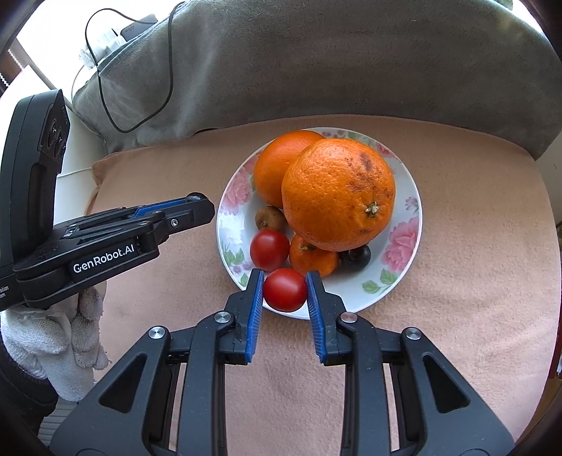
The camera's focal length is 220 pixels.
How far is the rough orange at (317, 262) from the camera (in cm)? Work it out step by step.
True size ≈ 3.7 cm
Edge pixels: (289, 249), (334, 270)
Size in the image = sqrt((334 - 289)^2 + (270 - 249)^2) = 50 px
Distance = focal length * true size / size in the image = 220 * 3.7 / 50 = 16.3 cm
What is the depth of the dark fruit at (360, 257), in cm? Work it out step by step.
True size ≈ 2.3 cm
Edge pixels: (341, 263), (371, 255)
Size in the image = sqrt((371 - 341)^2 + (263 - 255)^2) = 31 px
Distance = focal length * true size / size in the image = 220 * 2.3 / 31 = 16.3 cm
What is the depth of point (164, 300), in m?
0.214
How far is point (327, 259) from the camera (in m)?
0.155
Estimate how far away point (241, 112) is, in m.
0.234
